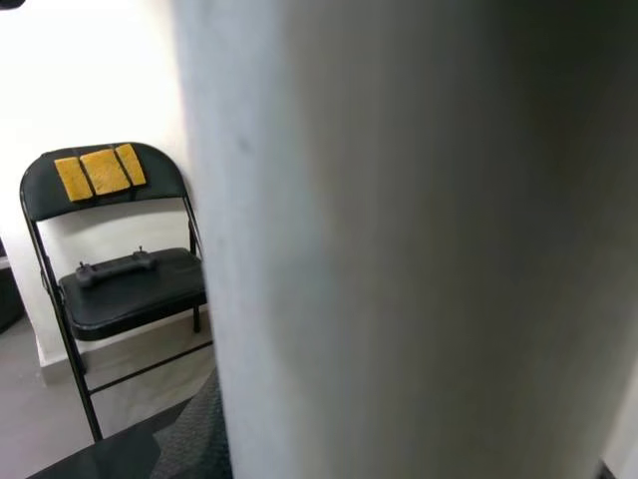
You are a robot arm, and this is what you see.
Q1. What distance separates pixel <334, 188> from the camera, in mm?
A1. 43mm

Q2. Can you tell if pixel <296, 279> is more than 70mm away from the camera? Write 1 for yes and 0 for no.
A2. 0

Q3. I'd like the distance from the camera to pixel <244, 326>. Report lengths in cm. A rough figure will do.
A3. 5cm

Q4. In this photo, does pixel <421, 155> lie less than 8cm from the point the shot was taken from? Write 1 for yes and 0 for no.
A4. 1

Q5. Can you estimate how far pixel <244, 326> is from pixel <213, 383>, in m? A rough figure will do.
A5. 0.02m

